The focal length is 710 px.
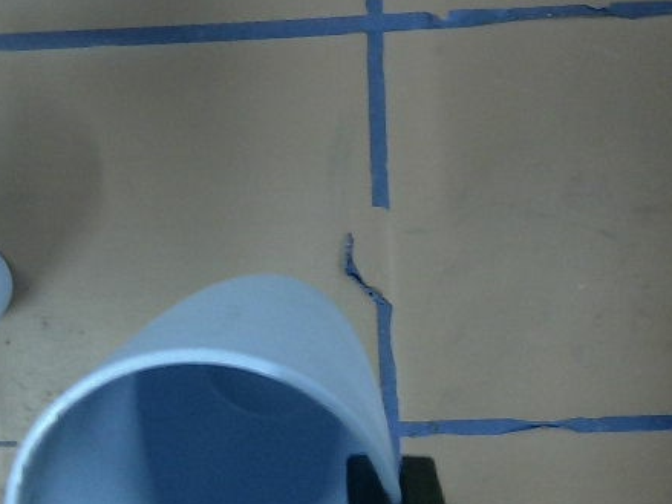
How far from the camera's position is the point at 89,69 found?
1.335ft

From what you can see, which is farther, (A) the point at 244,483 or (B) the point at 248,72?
(B) the point at 248,72

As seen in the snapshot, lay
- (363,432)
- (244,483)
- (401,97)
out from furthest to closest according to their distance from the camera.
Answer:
(401,97) → (244,483) → (363,432)

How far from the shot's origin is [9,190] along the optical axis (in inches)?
16.53

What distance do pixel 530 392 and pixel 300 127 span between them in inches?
8.13

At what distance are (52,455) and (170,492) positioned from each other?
46mm

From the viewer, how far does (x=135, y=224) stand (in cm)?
41.8

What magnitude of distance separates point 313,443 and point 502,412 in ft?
0.752

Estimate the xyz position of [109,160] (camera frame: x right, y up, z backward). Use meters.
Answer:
(-0.132, 0.054, -0.414)

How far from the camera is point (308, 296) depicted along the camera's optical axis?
277 millimetres

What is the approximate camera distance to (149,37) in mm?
403

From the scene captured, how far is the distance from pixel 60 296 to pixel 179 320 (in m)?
0.283

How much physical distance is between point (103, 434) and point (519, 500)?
0.319m

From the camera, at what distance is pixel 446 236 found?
410 mm

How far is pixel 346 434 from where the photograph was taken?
21.8cm

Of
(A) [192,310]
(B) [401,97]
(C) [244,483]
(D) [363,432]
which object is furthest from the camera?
(B) [401,97]

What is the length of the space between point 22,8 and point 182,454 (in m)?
0.309

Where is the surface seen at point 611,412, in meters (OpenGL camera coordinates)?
(0.163, -0.095, -0.419)

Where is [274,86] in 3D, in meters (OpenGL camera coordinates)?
(-0.035, 0.094, -0.403)

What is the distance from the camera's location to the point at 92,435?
176 mm

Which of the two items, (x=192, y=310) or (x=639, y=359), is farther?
(x=639, y=359)

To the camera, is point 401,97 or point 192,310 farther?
point 401,97

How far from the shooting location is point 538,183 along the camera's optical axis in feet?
1.321
